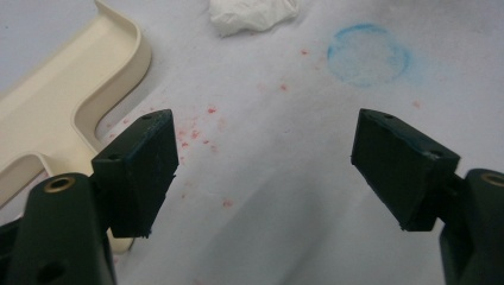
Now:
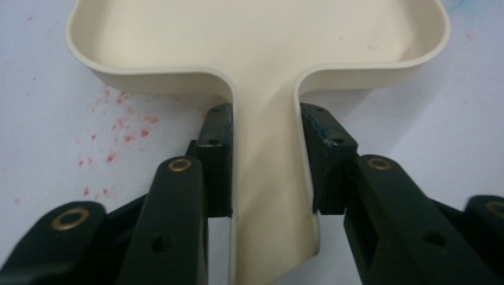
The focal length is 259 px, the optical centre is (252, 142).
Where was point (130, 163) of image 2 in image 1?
hidden
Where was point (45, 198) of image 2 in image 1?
out of view
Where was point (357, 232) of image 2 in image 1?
on the gripper
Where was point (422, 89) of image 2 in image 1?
hidden
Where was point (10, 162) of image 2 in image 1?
out of view
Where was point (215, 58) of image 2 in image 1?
hidden
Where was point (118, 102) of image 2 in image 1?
hidden
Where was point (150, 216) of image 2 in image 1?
on the gripper
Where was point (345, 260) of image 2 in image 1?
out of view
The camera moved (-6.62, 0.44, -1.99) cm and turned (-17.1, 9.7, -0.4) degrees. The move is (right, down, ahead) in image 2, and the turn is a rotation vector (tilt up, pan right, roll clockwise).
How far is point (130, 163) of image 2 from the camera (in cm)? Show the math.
In image 1: hidden, so can't triangulate
Depth ≈ 14.8 cm
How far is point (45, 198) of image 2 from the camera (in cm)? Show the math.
In image 1: out of view, so can't triangulate
Depth ≈ 14.8 cm
